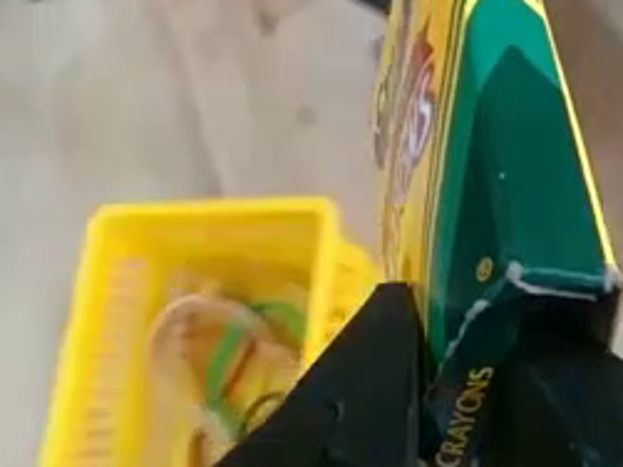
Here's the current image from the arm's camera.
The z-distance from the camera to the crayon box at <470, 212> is 9.3 cm.
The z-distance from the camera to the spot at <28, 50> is 47.0 cm.
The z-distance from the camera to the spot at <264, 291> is 31.6 cm.
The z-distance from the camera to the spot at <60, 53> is 45.2 cm.
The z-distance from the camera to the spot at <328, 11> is 34.2 cm.
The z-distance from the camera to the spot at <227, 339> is 32.1 cm.
